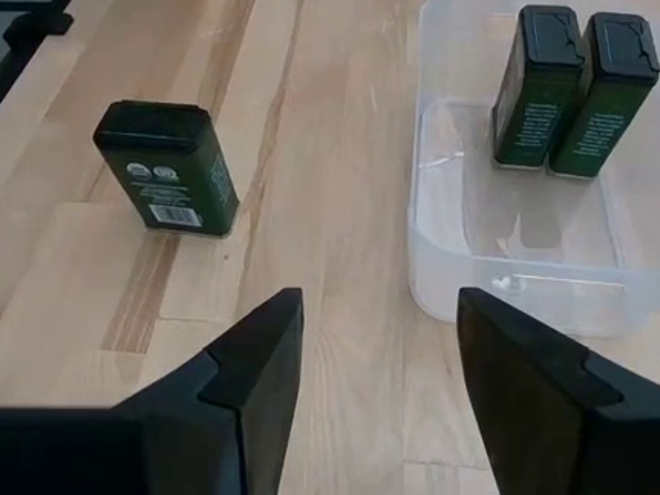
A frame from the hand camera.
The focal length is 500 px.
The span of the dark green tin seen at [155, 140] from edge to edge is 59 mm.
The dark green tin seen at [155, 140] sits 248 mm from the camera.
